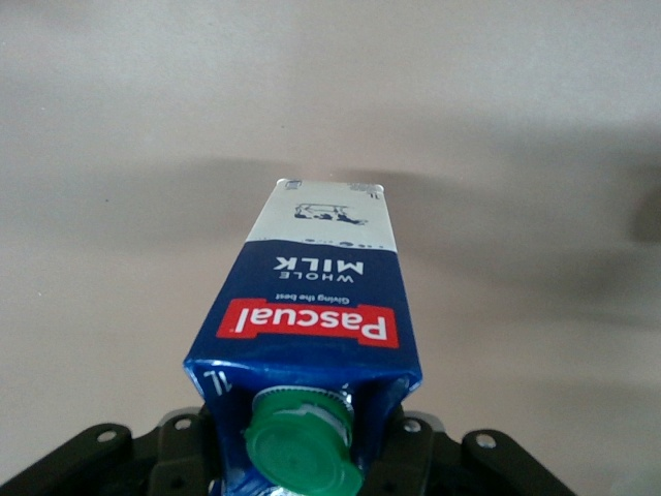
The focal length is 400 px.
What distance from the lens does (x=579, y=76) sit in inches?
14.90

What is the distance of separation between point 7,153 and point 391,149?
0.394 m

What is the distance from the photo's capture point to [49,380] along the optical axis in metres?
0.523

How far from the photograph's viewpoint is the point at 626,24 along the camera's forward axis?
361 millimetres

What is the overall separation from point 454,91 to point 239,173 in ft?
0.752

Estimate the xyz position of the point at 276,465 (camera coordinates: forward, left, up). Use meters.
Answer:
(0.115, 0.017, -0.061)

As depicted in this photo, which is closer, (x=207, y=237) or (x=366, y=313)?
(x=366, y=313)

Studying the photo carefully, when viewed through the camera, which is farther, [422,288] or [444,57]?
[422,288]

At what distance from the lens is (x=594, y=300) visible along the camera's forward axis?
474 millimetres

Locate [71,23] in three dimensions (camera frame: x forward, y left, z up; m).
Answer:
(0.362, 0.238, 0.209)

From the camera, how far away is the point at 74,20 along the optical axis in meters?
0.361

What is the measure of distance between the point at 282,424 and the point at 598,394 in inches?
22.80

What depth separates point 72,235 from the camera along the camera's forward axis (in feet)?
1.453

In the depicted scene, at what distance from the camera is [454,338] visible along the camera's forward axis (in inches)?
19.51

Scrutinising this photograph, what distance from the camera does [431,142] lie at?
15.85 inches

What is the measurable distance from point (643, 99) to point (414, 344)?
16.57 inches

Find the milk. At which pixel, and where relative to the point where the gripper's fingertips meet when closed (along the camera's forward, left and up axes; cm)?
(321,290), offset (-2.0, -0.6, 4.8)

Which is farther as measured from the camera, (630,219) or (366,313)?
(630,219)
